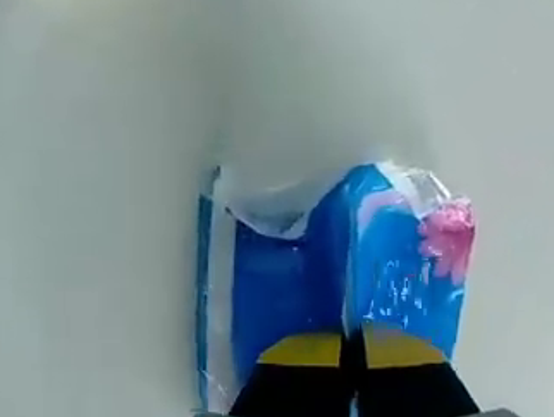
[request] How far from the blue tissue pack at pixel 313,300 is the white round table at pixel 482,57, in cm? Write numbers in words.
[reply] Fifteen centimetres
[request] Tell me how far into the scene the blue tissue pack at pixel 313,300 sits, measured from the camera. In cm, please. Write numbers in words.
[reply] Thirteen centimetres
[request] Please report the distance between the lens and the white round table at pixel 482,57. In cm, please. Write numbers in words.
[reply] Sixteen centimetres
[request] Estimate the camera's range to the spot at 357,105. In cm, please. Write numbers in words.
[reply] Sixteen centimetres
